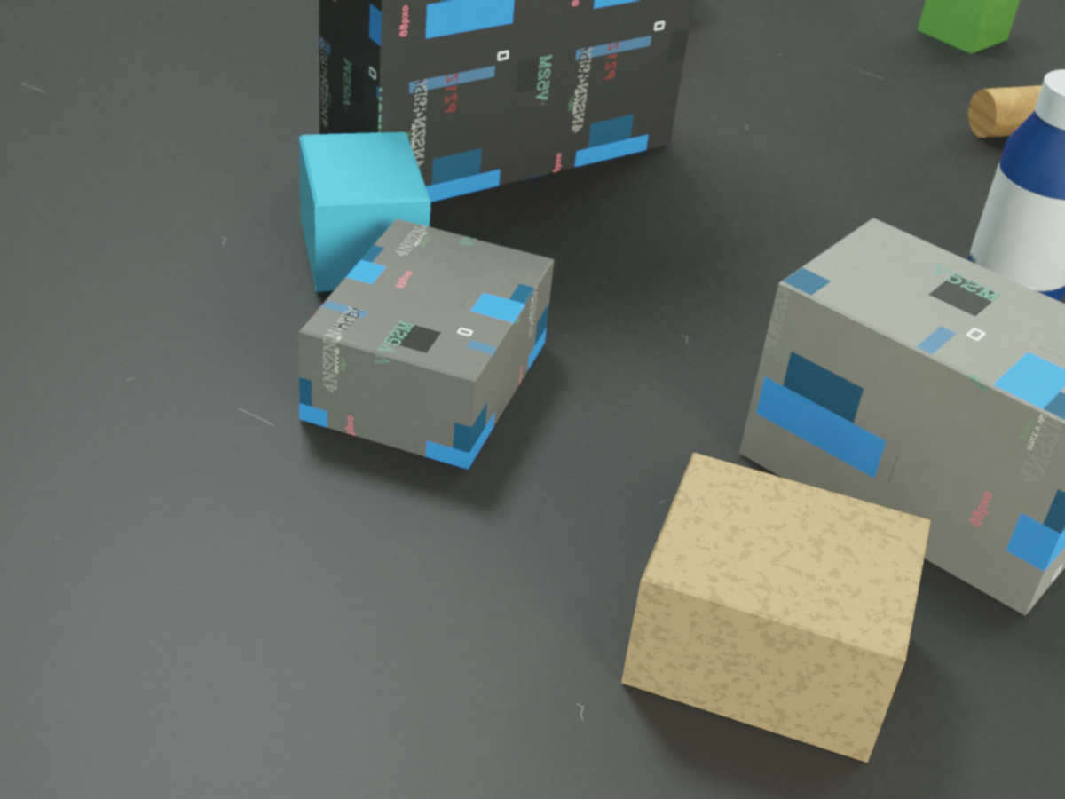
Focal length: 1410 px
### How far off is the spot at (1013, 93) from whoever took this picture? Report lengths in cm. Reply in plain English.
Approximately 73.2 centimetres.

### What is the depth value of the block at (355, 197)? Report lengths in cm. Reply in plain English.
Looks like 55.7 centimetres.

### Given the spot at (636, 709) and the spot at (634, 434), return the one farther from the camera. Reply in plain English.
I'd go with the spot at (634, 434).

### What's the z-distance of the spot at (768, 409) from the camera? Report lengths in cm. Reply in plain English.
Estimated at 50.0 centimetres.

### For the spot at (490, 372) and the spot at (760, 337), which is farther from the camera? Reply in plain English.
The spot at (760, 337) is further.

### the box at (778, 605) further than 20 centimetres from cam
yes

### how far away is the spot at (307, 575) from the camera in this shot
Report lengths in cm. Reply in plain English.
It's roughly 45.2 centimetres from the lens.

### Work out how far the block at (355, 197) is from the box at (778, 605). Report lengths in cm. Reply in plain English.
25.4 centimetres or so.

